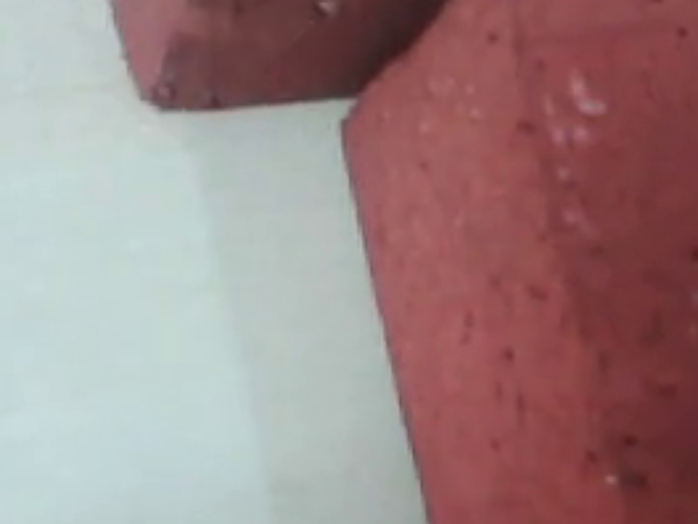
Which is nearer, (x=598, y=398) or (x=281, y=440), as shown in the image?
(x=598, y=398)

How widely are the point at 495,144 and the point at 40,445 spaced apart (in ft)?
0.196

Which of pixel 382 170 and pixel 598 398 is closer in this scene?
pixel 598 398

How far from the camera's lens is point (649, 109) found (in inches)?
4.52

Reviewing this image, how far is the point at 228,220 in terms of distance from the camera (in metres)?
0.153

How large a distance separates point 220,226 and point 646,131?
5.7 centimetres

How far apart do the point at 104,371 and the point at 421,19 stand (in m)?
0.051

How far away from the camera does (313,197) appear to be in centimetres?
15.7

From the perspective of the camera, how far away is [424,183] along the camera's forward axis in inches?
5.36

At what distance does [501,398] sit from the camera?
12.4 cm

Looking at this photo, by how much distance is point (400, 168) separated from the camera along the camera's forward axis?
0.466ft

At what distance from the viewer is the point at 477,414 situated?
0.130 metres

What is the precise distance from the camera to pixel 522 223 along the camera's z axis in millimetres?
116

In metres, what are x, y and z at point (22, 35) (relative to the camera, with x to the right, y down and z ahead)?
(-0.036, -0.025, 0.152)

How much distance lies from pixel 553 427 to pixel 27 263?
0.064 metres

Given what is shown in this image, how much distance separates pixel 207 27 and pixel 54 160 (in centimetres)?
3.0

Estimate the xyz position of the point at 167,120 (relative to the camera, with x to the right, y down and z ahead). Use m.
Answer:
(-0.021, -0.016, 0.154)

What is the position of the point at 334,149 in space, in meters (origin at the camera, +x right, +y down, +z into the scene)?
(-0.002, -0.014, 0.159)

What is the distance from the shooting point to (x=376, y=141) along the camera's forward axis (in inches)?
5.84

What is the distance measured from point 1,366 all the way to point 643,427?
7.2 cm
